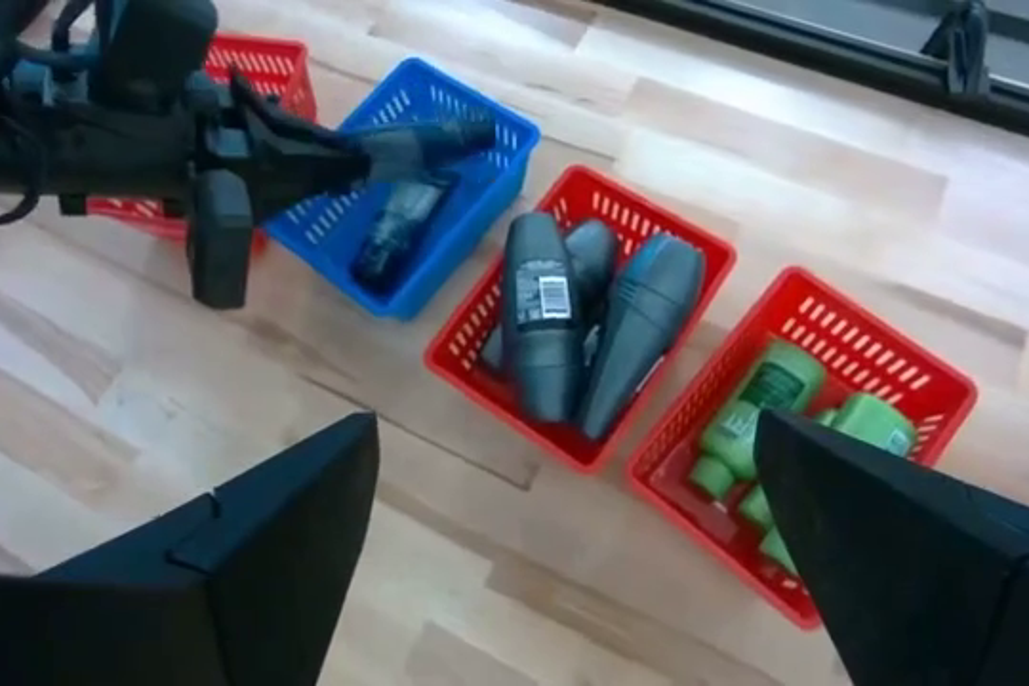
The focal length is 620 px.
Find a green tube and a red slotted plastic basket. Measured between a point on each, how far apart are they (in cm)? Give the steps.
Green tube: pixel (782, 382), depth ≈ 34.7 cm
Red slotted plastic basket: pixel (269, 60), depth ≈ 43.2 cm
Offset across the image ≈ 39.1 cm
Depth offset = 43.2 - 34.7 = 8.5 cm
Straight-line distance = √(offset across the image² + depth offset²) = √(39.1² + 8.5²) = 40.0 cm
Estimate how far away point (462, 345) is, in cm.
36.0
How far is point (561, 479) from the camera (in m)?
0.36
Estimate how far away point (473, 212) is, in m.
0.38
